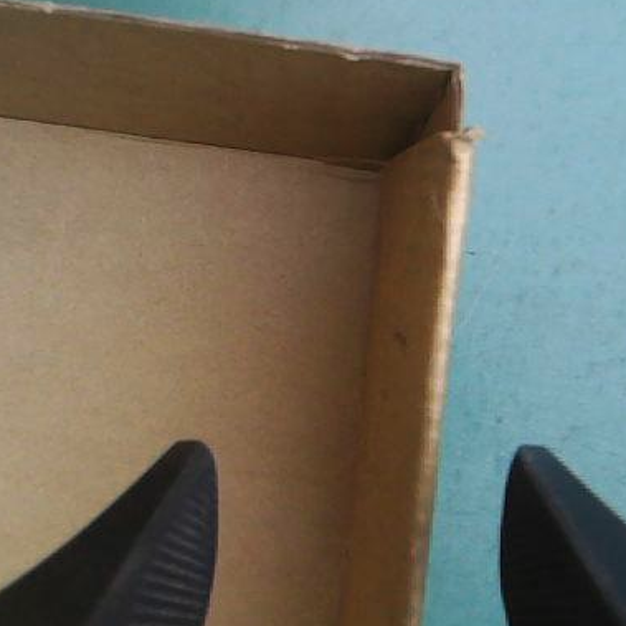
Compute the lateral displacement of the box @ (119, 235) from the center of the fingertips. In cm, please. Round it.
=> 7 centimetres left
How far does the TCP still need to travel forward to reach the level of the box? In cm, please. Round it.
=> 12 centimetres
